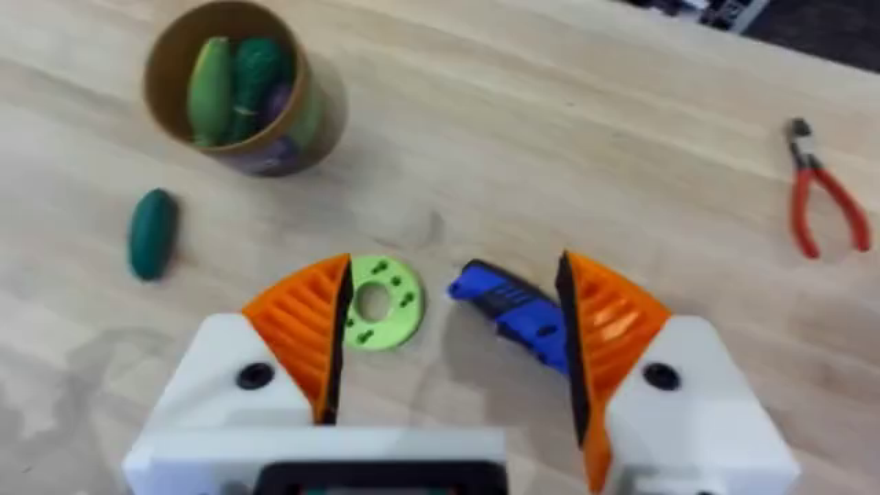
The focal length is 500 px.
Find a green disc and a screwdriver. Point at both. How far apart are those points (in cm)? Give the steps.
Green disc: at (376, 301), depth: about 47.7 cm
Screwdriver: at (512, 311), depth: about 43.1 cm
Difference in the image plane: about 12.3 cm
Depth difference = 47.7 - 43.1 = 4.6 cm
Distance = sqrt(difference in the image plane^2 + depth difference^2) = sqrt(12.3^2 + 4.6^2) = 13.1 cm
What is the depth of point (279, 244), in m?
0.50
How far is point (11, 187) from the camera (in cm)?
52.7
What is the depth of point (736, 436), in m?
0.12
